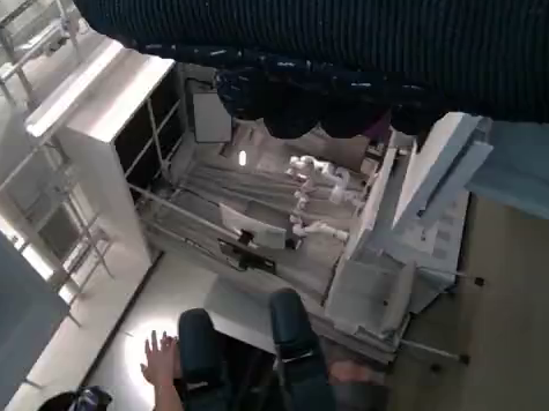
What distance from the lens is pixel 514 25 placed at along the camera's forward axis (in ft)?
0.195

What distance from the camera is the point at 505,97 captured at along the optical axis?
6.5cm

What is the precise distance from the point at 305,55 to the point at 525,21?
3.2 cm

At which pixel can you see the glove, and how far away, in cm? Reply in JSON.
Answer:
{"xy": [406, 9], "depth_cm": 6.4}

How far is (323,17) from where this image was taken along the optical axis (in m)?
0.069

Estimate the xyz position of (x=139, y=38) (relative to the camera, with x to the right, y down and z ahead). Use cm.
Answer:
(-2.5, -3.1, 8.5)

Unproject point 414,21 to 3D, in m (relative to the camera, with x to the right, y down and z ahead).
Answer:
(0.020, -0.026, 0.064)

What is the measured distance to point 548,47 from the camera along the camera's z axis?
0.191 feet

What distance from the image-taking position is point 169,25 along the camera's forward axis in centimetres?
8.1

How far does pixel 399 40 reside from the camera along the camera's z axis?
0.218 feet

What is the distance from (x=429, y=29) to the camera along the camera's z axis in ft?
0.210

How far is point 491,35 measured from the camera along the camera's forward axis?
0.200ft
